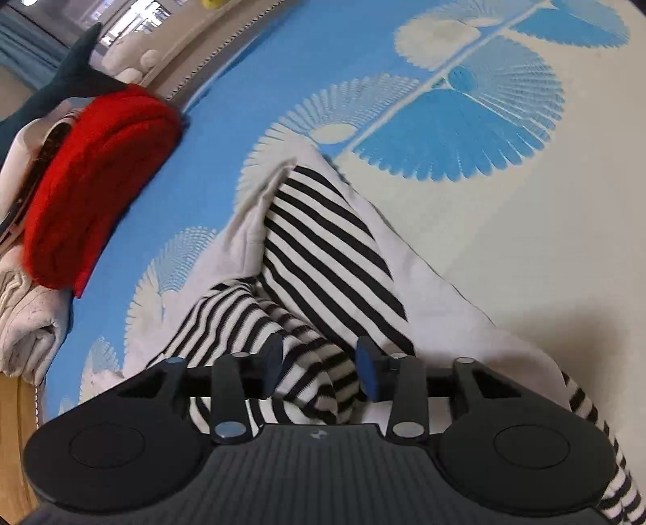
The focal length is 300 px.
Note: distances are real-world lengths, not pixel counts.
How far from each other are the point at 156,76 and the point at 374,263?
1.10 metres

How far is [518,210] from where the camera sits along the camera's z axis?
18.6 centimetres

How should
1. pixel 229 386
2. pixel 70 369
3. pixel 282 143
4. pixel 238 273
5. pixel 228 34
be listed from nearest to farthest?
pixel 229 386, pixel 238 273, pixel 282 143, pixel 70 369, pixel 228 34

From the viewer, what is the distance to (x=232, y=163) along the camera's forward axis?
41.8cm

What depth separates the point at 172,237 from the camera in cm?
43.7

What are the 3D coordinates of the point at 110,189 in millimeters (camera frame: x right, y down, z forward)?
(-495, -196, 565)

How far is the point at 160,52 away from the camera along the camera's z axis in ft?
2.56

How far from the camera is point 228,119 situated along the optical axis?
497 millimetres

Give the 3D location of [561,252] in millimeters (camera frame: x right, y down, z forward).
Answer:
(165, -14, 159)

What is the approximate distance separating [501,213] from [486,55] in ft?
0.75

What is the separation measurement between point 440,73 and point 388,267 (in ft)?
0.81

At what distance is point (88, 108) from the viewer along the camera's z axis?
1.760ft

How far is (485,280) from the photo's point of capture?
18.5 centimetres

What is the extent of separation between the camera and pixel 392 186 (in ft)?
0.83

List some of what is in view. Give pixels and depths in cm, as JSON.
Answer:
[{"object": "blue-patterned bed cover", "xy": [464, 133], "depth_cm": 23.1}]

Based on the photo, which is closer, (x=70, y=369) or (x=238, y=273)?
(x=238, y=273)

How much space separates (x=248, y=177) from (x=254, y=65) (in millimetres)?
405

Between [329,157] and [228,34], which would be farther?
[228,34]
